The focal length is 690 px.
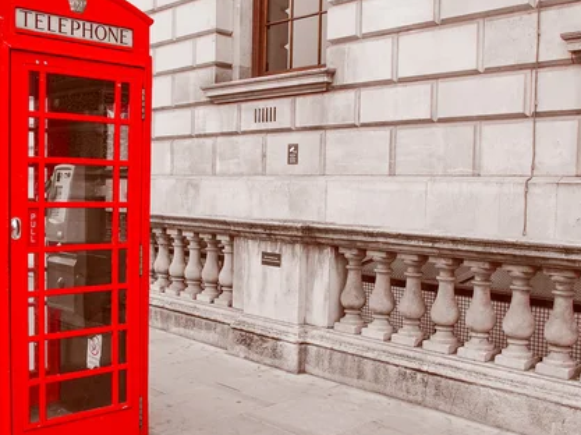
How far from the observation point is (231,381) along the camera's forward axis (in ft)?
18.3

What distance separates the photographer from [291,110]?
731cm

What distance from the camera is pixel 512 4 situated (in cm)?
563

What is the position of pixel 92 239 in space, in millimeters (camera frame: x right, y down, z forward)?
(-1102, 120, 3788)

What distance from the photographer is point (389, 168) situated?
21.1 feet

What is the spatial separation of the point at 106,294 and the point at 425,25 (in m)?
3.86

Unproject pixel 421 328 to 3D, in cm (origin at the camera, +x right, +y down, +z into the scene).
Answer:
(112, 95, 597)

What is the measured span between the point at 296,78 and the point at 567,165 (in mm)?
2896

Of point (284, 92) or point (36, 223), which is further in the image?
point (284, 92)

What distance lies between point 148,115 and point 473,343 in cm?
277

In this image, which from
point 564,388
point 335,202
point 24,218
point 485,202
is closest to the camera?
point 24,218

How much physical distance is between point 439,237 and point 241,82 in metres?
3.65

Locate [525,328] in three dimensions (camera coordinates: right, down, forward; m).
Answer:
(1.57, 0.74, 4.71)

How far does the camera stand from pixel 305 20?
25.4ft

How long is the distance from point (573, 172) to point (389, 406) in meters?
2.23

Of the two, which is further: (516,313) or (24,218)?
(516,313)

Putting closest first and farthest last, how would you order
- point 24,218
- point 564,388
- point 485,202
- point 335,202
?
point 24,218 < point 564,388 < point 485,202 < point 335,202

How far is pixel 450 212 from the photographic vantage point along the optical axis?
230 inches

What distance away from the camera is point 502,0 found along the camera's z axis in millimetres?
5699

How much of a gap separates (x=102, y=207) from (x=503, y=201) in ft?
10.6

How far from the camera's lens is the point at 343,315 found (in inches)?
234

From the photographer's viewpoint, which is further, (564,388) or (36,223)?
(564,388)

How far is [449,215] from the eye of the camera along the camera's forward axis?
5836 mm
